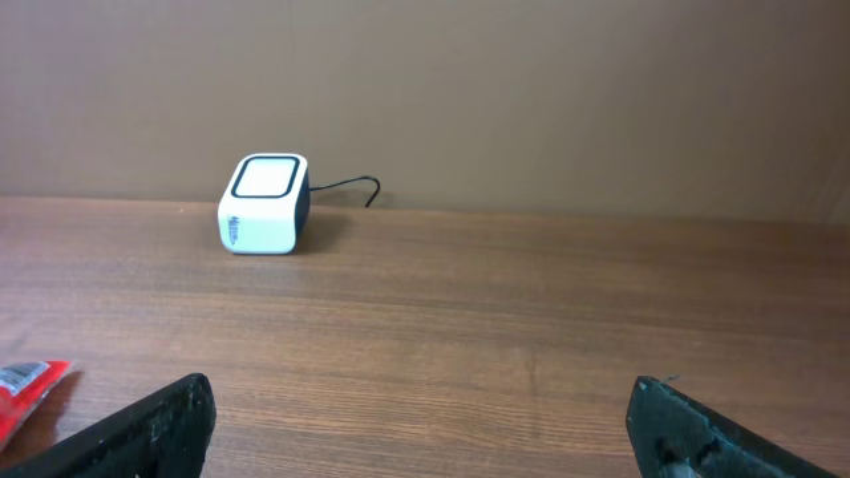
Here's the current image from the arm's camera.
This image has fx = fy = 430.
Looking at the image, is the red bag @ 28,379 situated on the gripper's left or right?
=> left
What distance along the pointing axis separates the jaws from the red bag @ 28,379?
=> 16.1 centimetres
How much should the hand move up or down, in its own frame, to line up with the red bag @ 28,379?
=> 14.7 centimetres down
